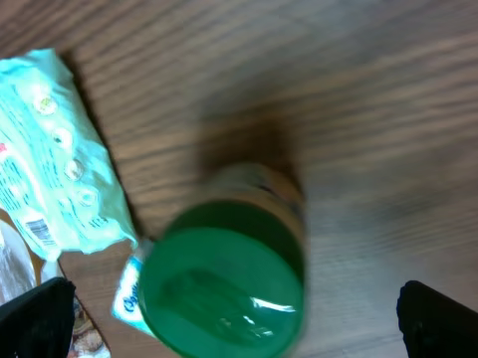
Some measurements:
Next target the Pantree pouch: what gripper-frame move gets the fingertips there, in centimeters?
Go 11.7 centimeters to the left, 0.8 centimeters up and 9.9 centimeters forward.
